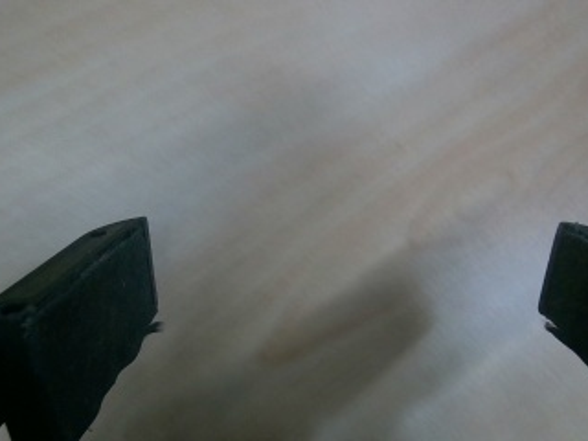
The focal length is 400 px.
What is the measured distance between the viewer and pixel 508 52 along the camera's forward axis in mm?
147

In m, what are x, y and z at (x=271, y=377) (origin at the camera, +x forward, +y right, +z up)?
(0.116, -0.007, -0.046)

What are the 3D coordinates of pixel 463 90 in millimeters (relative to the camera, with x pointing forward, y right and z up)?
(141, 62, 47)

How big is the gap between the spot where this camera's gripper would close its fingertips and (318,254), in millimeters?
14

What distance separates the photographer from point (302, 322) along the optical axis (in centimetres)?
12.0

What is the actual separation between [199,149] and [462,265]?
0.093 meters

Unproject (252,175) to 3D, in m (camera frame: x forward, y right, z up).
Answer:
(0.129, -0.013, 0.015)

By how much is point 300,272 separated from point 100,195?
0.066m

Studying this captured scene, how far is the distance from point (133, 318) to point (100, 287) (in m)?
0.012

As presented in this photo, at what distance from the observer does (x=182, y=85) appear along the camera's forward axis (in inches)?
5.33

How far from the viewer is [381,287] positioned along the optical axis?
0.405ft

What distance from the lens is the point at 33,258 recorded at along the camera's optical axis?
0.119m

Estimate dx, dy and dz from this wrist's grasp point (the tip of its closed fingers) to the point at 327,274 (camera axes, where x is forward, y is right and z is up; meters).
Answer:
(0.011, -0.004, -0.009)

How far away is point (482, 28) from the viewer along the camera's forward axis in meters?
0.148

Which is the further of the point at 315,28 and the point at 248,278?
the point at 315,28

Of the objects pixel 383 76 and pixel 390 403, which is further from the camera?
pixel 383 76

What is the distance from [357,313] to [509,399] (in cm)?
5.3

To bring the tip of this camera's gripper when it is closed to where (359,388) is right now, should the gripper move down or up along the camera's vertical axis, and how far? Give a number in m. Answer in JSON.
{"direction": "down", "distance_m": 0.042}

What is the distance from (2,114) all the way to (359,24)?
12.3 cm

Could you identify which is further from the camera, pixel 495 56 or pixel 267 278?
pixel 495 56

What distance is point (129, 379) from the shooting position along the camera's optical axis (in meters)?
0.114

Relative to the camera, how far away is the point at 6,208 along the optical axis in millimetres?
122

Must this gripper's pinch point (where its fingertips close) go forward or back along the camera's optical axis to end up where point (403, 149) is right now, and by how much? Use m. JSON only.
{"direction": "forward", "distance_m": 0.022}

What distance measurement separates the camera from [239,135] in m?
0.132

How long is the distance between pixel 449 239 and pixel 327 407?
2.53 inches
